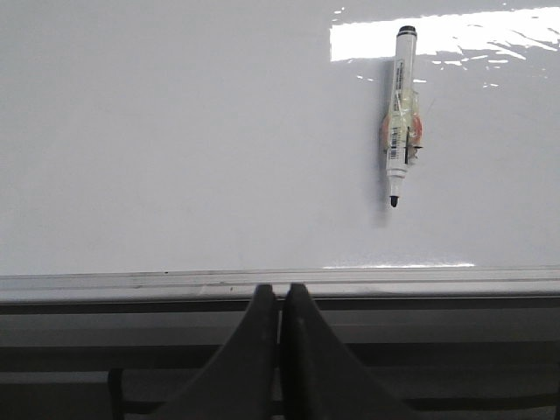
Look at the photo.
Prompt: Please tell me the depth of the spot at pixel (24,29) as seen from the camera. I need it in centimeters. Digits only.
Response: 35.7

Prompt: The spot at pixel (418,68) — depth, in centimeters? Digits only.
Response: 34.6

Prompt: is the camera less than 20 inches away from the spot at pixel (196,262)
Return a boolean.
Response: true

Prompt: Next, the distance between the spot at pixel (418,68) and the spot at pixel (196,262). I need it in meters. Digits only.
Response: 0.230

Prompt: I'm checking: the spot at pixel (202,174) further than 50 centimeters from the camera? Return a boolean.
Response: false

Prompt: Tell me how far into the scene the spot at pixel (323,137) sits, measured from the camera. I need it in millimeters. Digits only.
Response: 336

